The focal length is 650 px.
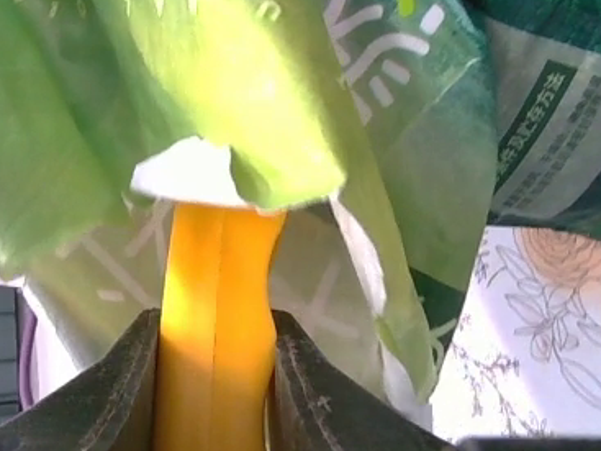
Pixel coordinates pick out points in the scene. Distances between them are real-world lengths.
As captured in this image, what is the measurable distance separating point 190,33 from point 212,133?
0.055 ft

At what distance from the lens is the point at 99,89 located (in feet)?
0.394

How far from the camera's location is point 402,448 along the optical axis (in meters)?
0.075

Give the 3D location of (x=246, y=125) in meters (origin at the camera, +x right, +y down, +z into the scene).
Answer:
(-0.009, -0.016, 0.105)

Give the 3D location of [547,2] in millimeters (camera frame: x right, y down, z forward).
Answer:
(48, -44, 133)

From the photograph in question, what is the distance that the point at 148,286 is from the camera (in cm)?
13.7

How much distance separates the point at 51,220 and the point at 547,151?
4.31 inches

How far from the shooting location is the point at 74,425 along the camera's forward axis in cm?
7.9

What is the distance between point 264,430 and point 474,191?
0.204 ft

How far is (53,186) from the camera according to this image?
10.5 centimetres

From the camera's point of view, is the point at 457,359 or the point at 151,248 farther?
the point at 457,359

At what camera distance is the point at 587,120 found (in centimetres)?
14.8

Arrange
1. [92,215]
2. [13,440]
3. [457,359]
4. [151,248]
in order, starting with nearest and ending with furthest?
[13,440] → [92,215] → [151,248] → [457,359]

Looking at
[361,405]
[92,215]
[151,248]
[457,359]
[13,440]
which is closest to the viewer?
[13,440]

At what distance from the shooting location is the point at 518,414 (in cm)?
22.6

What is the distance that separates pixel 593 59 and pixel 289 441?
101mm

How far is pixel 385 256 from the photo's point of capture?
0.111 m

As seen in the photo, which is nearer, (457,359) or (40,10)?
(40,10)

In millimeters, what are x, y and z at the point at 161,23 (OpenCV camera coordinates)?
(-24, -35, 109)

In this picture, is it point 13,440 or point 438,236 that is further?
point 438,236

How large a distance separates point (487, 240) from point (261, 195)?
152 mm

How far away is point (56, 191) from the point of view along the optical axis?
105 millimetres
